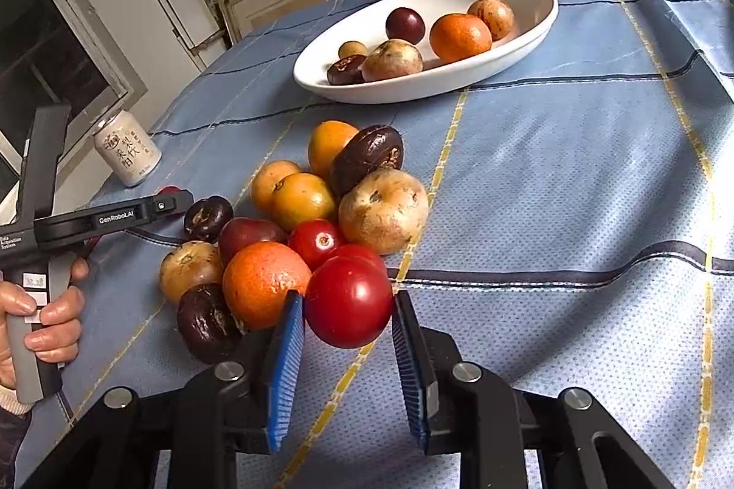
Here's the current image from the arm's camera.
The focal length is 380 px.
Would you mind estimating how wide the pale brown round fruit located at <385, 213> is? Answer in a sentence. Side to side, the width of the pale brown round fruit located at <385, 213> is about 4.3 cm.
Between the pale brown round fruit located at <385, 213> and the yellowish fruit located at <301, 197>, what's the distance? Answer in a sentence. Measured point to point, the pale brown round fruit located at <385, 213> and the yellowish fruit located at <301, 197> are 5.3 cm apart.
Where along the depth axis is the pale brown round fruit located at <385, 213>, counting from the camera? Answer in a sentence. The camera depth at the pale brown round fruit located at <385, 213> is 17.3 cm.
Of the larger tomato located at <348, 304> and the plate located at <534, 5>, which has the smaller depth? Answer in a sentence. Of the larger tomato located at <348, 304> and the plate located at <534, 5>, the lower depth value goes to the larger tomato.
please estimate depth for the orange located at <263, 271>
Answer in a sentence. From the lens, the orange located at <263, 271> is about 15.6 cm away.
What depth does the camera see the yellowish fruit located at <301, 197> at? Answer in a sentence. The picture puts the yellowish fruit located at <301, 197> at a depth of 20.3 cm.
